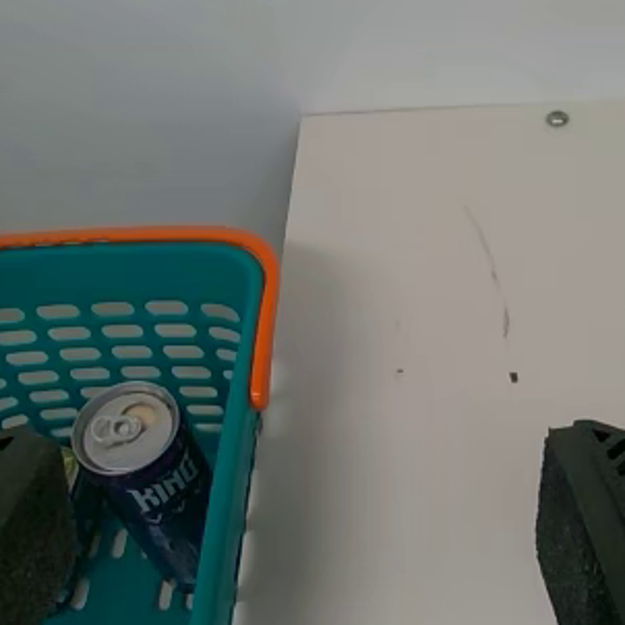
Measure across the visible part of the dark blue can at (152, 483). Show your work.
Physical size: about 5.2 cm
Opposite edges: (117, 512), (198, 447)
Size in pixels = sqrt((198 - 117)^2 + (512 - 447)^2) = 104 px
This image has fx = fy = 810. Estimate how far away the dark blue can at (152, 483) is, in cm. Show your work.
Distance from the camera = focal length * physical size / size in pixels = 810 * 5.2 / 104 = 40.5 cm
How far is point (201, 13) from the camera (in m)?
0.50
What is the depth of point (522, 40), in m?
0.50
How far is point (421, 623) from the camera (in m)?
0.34
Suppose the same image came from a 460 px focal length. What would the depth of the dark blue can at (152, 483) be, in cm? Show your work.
Distance from the camera = focal length * physical size / size in pixels = 460 * 5.2 / 104 = 23.0 cm
